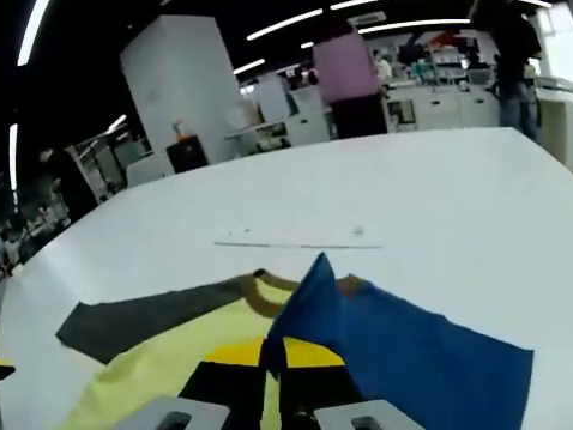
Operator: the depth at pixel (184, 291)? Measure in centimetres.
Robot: 34 cm.
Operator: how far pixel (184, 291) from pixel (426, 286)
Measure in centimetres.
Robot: 32 cm.
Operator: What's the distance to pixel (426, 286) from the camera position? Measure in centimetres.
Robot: 23 cm.
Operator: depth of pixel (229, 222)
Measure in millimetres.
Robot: 521 mm.
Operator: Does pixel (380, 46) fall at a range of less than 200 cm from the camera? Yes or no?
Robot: No.
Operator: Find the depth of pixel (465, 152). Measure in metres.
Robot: 0.49 m.
